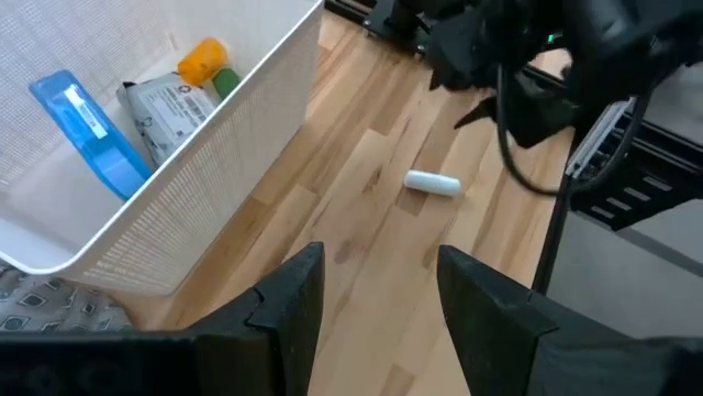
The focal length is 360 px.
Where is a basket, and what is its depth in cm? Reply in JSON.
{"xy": [111, 243], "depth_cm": 25.6}
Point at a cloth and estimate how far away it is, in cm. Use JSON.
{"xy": [47, 306], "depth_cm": 38.7}
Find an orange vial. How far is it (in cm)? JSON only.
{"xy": [205, 59], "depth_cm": 50.8}
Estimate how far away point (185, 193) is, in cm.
31.9
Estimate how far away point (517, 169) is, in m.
0.569
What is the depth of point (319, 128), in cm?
56.3
